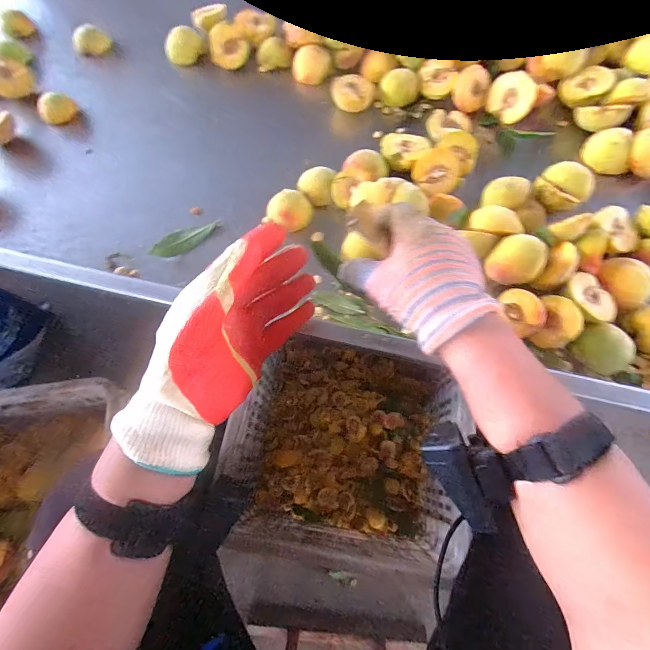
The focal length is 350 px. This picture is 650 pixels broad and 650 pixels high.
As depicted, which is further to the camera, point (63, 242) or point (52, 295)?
point (52, 295)

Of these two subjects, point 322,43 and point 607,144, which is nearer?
point 607,144

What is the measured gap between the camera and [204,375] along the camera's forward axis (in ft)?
0.836

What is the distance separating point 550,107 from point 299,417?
0.710 meters

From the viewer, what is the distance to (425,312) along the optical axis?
25.4 centimetres

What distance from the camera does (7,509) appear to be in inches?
23.06

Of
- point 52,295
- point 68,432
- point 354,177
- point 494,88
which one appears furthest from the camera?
point 52,295

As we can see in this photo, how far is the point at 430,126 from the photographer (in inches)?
20.65

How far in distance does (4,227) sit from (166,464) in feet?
1.692

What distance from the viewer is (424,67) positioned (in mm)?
552

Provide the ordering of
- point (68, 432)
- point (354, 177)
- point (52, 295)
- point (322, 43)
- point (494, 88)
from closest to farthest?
point (354, 177) < point (494, 88) < point (322, 43) < point (68, 432) < point (52, 295)

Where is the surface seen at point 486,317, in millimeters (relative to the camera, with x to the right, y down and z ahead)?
(113, -5, 243)

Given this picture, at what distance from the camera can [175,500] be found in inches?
10.34

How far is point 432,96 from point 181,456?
0.613 meters

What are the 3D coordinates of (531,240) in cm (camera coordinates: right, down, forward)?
(23.0, -9.4, 38.6)

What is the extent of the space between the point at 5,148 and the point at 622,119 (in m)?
0.936

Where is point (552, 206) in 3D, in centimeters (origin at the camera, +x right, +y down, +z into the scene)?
(29.7, -15.5, 45.4)

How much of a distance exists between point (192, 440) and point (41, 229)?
47.3cm

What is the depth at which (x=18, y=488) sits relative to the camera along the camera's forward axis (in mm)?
600

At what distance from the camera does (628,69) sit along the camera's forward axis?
54.5 cm

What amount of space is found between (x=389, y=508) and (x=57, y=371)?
974 mm

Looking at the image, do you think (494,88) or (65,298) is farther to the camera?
(65,298)

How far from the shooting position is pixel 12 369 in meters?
0.855
